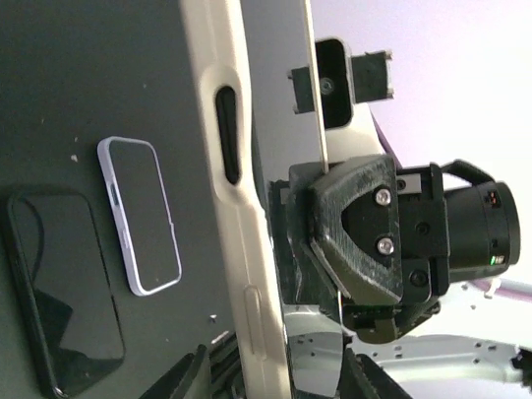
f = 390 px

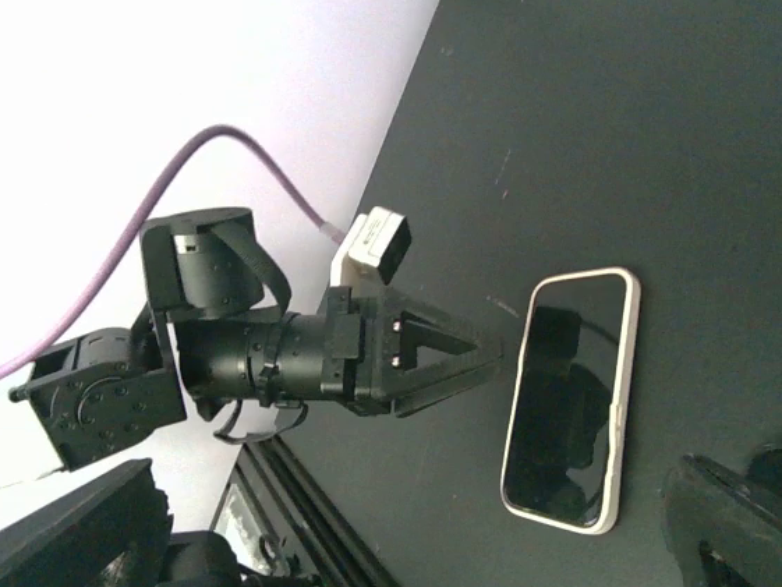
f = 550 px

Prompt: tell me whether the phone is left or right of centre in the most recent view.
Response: right

